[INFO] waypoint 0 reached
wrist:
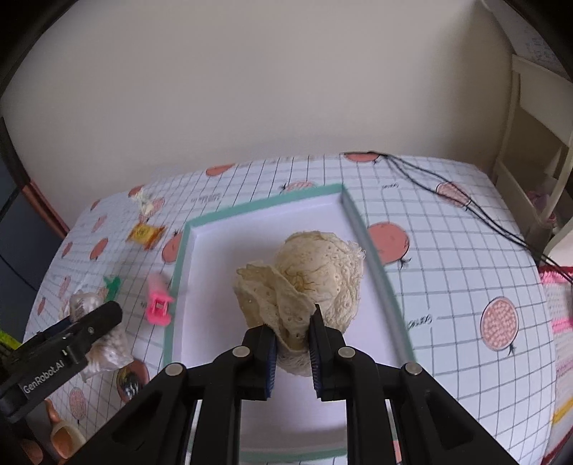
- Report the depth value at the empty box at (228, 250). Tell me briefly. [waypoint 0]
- Its depth is about 11.2 inches.
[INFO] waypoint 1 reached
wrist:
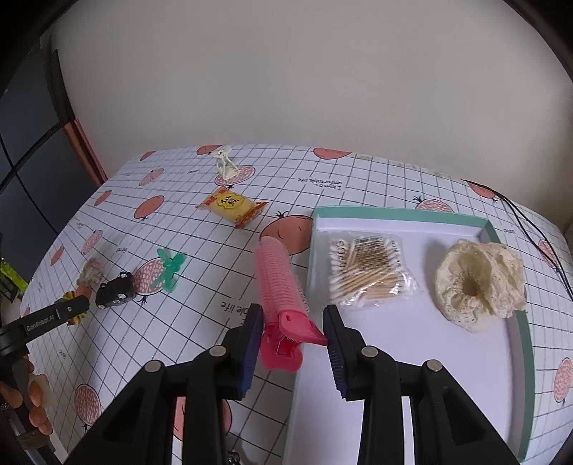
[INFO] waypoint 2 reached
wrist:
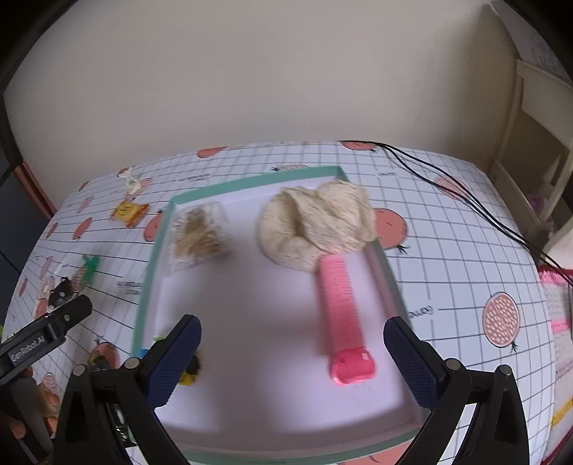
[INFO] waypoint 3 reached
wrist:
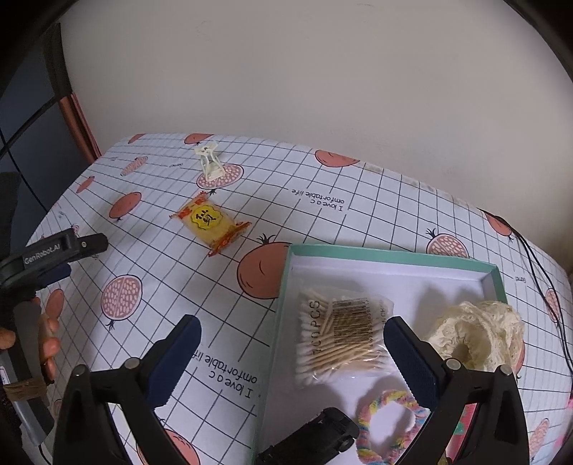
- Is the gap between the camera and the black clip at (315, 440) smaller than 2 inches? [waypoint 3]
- No.
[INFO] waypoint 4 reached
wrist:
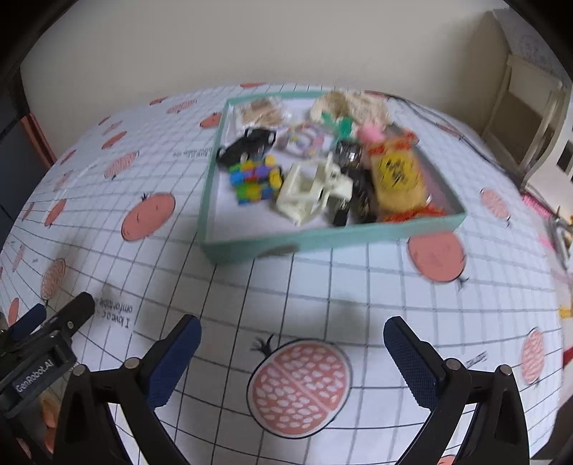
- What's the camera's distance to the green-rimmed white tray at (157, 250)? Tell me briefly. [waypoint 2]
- That's 8.7 inches.
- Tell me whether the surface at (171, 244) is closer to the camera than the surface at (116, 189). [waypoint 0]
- Yes.
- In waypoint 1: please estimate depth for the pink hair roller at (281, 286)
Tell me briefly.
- Roughly 5.3 inches.
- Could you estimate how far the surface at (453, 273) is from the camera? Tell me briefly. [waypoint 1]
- Maybe 6.9 inches.
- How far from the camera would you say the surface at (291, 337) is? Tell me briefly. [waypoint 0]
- 3.8 inches.
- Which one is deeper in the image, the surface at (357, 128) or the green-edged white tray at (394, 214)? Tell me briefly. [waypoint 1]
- I'd go with the surface at (357, 128).
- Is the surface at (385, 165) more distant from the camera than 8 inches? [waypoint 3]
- Yes.
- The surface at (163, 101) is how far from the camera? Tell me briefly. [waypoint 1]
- Roughly 18.7 inches from the viewpoint.
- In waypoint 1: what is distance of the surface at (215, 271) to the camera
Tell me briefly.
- I'd estimate 9.4 inches.
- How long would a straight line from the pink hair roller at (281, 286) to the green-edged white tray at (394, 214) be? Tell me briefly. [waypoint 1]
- I'd say 6.5 inches.
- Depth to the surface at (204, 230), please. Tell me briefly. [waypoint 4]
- It's about 6.2 inches away.
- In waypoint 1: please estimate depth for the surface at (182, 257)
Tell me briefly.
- 9.8 inches, roughly.
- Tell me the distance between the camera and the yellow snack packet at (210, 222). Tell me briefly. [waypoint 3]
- The yellow snack packet at (210, 222) sits about 8.4 inches away.
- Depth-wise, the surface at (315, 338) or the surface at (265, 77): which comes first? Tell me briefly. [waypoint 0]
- Looks like the surface at (315, 338).
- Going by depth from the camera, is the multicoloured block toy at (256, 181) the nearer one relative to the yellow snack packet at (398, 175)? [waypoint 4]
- No.
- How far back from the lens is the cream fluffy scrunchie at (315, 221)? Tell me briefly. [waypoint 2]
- Around 7.2 inches.
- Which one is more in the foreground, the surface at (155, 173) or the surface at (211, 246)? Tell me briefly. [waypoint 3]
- The surface at (211, 246) is closer to the camera.
